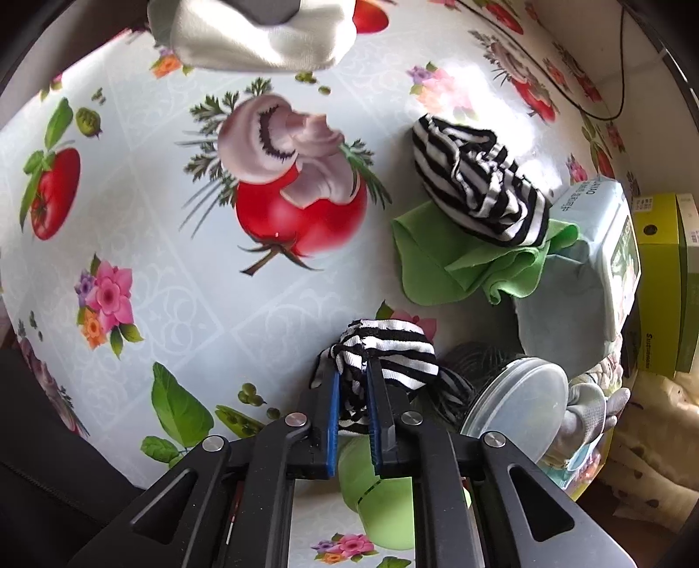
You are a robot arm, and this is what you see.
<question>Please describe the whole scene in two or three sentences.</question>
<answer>A dark two-fingered gripper reaches in from the bottom of the view and grasps a black and white striped piece of fabric over a light tablecloth printed with tomatoes, mushrooms and flowers. A second striped fabric item rests on a green cloth, and a pale package and a translucent round lid are on the right. A yellow-green box stands at the right edge, and a white object is partly visible at the top.</answer>
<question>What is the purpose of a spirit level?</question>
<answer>A spirit level is used to check whether a surface is horizontal or vertical.</answer>
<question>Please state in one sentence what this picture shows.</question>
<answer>A gripper holds a black and white striped fabric item above a table covered with a patterned tablecloth, with various other objects nearby.</answer>
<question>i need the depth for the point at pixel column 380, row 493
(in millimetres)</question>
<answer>91 mm from the camera.</answer>
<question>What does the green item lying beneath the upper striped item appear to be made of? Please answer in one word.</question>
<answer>Fabric</answer>
